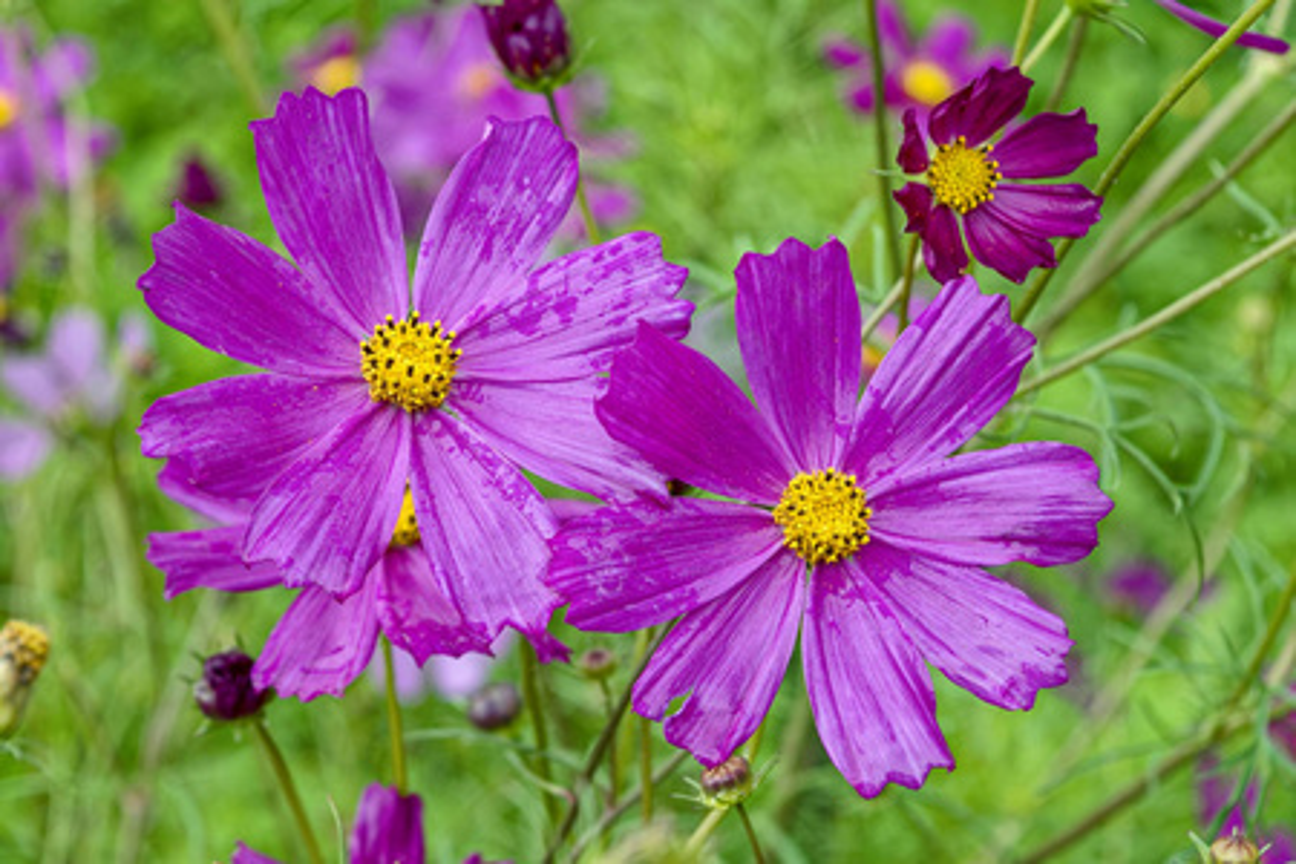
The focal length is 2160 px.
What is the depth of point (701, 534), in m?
0.267
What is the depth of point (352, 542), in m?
0.260
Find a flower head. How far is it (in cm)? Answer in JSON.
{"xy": [401, 372], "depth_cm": 27.6}
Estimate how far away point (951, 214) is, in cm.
26.8
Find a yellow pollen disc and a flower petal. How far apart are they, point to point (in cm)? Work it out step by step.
Yellow pollen disc: at (410, 364), depth ~ 27.6 cm
Flower petal: at (335, 203), depth ~ 27.5 cm
Difference in the image plane ~ 2.3 cm
Depth difference = 27.6 - 27.5 = 0.1 cm
Total distance = sqrt(difference in the image plane**2 + depth difference**2) = sqrt(2.3**2 + 0.1**2) = 2.3 cm
